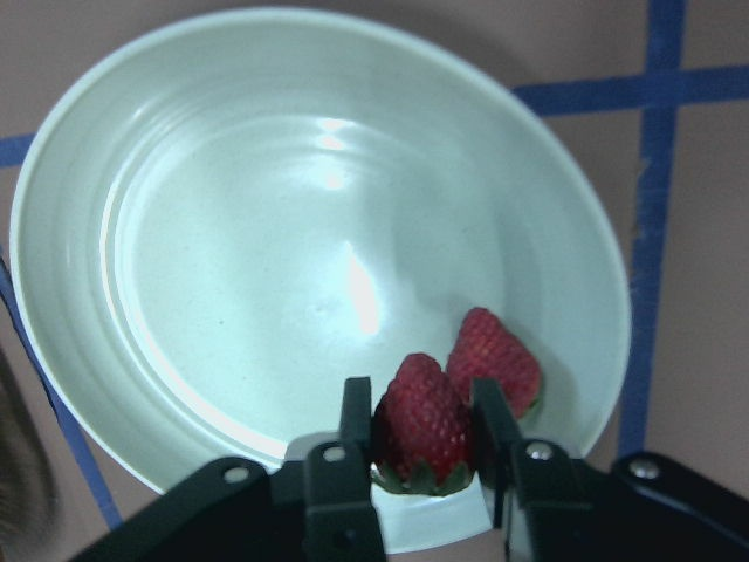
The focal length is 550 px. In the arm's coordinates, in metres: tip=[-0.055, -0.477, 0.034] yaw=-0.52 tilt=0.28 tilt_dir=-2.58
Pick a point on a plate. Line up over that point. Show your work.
Plate: at (272, 201)
Spot straight below the gripper: (423, 412)
Gap right in the picture ~ -0.054 m
Gap up in the picture ~ 0.050 m
Picture right, in the arm's axes = (cos(yaw), sin(yaw)) = (cos(-0.52), sin(-0.52)) = (0.868, -0.497)
Picture up, in the arm's axes = (-sin(yaw), cos(yaw)) = (0.497, 0.868)
Move = gap right * picture right + gap up * picture up = -0.054 * (0.868, -0.497) + 0.050 * (0.497, 0.868) = (-0.022, 0.070) m
New position = tip + move = (-0.055, -0.477) + (-0.022, 0.070) = (-0.077, -0.407) m
Distance to move = sqrt((-0.022)**2 + 0.070**2) = 0.073 m
Already lined up (within 0.02 m)? 0.073 >= 0.02, so no
